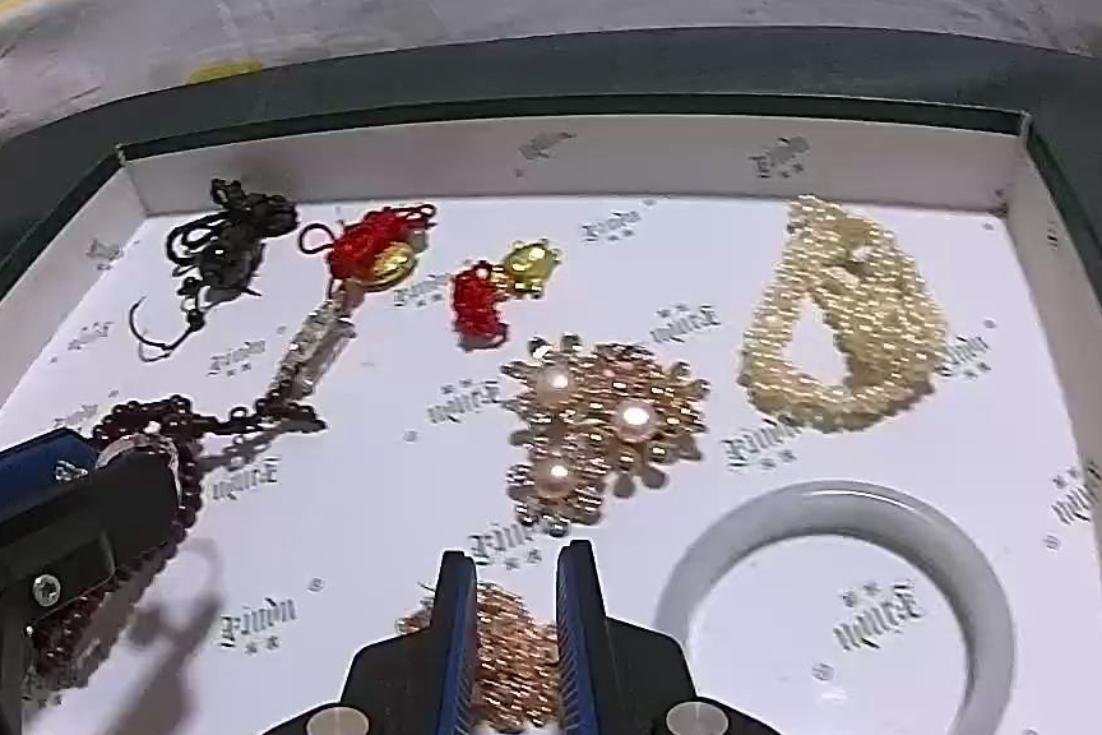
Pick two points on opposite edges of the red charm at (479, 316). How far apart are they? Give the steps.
Physical size ≈ 2.2 cm
Edges: (479, 263), (479, 346)
Size in the image = 346 - 263 = 83 px
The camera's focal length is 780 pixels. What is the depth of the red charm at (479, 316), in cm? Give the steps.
Depth = focal length × physical size / size in the image = 780 × 2.2 / 83 = 20.7 cm
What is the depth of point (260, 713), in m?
0.14
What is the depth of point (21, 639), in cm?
9.0
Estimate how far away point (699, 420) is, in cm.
17.0
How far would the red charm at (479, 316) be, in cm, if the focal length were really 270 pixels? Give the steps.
Depth = focal length × physical size / size in the image = 270 × 2.2 / 83 = 7.2 cm
